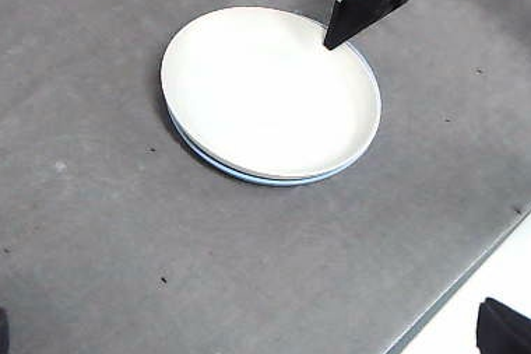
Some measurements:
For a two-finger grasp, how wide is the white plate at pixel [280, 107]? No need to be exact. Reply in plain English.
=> Edge to edge, the white plate at pixel [280, 107] spans 20 centimetres.
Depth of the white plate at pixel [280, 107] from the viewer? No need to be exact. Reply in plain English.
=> From the lens, the white plate at pixel [280, 107] is about 58 centimetres away.
